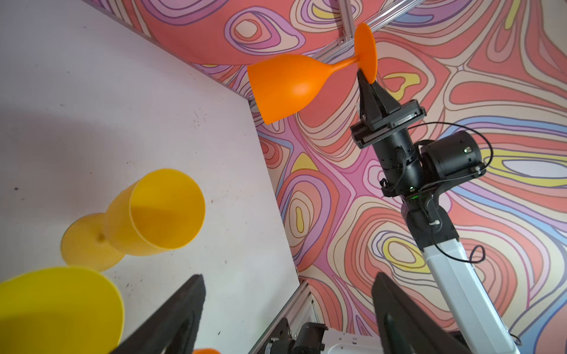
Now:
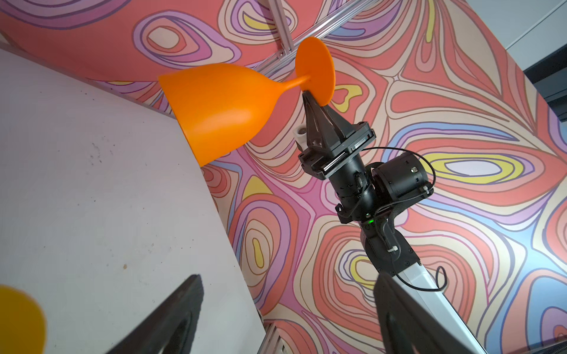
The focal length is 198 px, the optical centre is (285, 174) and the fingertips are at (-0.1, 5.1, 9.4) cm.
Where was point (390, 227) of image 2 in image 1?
[435, 203]
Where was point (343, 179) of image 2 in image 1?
[387, 152]
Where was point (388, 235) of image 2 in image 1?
[431, 210]
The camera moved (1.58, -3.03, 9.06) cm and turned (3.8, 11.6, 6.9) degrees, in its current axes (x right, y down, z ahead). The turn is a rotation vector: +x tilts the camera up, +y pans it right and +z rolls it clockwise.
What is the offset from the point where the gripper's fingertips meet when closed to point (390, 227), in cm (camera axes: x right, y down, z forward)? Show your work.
Match in image 1: (435, 203)
Lens distortion: small
With the camera's turn undone = (435, 203) rotated by (-3.8, -11.6, -6.9) degrees = (383, 198)
Disparity in y = 198 - 227 = -29 px
Pixels from centre = 198 - 174 = 24 px
Depth = (focal length * move down - pixels from centre * move ahead) / disparity = (198 * (-3.03) - 24 * 9.06) / (-29) = (-599.94 - 217.44) / (-29) = -817.38 / (-29) = 28.2 cm
Right of the camera: about 15.0 cm
Down from the camera: about 7.1 cm
Offset = (right, down, depth) - fingertips = (15.0, 7.1, 28.2) - (-0.1, 5.1, 9.4) = (15.1, 2.0, 18.8) cm
Is that point where the fingertips would close? no
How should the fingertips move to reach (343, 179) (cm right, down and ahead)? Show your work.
Match in image 1: (387, 152)
Lens distortion: small, but non-square pixels can throw off triangulation
Estimated depth: about 28.9 cm
Right of the camera = (x - centre x) * depth / focal length = (343 - 285) * 28.9 / 198 = 8.5 cm
Down from the camera = (y - centre y) * depth / focal length = (179 - 174) * 28.9 / 198 = 0.7 cm
Offset = (right, down, depth) - fingertips = (8.5, 0.7, 28.9) - (-0.1, 5.1, 9.4) = (8.6, -4.4, 19.5) cm
Is that point where the fingertips would close? no
